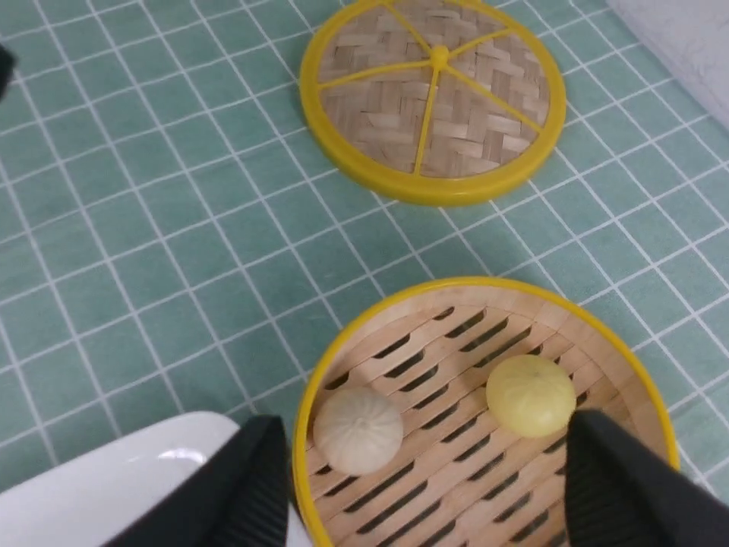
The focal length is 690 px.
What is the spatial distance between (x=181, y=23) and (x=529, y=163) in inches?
13.69

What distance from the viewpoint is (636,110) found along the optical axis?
0.630 m

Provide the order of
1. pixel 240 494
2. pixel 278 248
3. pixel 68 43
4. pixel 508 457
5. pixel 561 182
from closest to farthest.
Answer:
1. pixel 240 494
2. pixel 508 457
3. pixel 278 248
4. pixel 561 182
5. pixel 68 43

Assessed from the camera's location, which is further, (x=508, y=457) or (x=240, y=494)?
(x=508, y=457)

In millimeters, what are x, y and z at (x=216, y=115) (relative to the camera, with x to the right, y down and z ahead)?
(-126, -135, 600)

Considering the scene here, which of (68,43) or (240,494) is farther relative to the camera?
(68,43)

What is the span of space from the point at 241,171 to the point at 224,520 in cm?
50.7

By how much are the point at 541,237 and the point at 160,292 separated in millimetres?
299

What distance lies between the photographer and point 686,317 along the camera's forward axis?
1.720ft

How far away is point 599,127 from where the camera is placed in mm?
617

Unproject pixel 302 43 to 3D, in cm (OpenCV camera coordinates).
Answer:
(-5.7, -21.3, 64.8)

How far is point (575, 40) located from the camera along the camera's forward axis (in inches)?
26.48

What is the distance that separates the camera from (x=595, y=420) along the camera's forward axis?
108mm

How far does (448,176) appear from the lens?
548 millimetres

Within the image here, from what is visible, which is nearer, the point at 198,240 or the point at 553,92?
the point at 198,240

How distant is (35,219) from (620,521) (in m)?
0.535

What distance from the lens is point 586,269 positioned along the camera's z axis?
542 mm

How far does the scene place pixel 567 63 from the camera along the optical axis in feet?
2.152

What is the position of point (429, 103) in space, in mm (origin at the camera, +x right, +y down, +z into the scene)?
(54, -140, 569)

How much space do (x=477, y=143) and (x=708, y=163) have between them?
218 mm

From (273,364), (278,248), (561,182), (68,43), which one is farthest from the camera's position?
(68,43)

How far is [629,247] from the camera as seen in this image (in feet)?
1.817

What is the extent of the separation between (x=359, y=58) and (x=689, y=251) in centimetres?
32.2
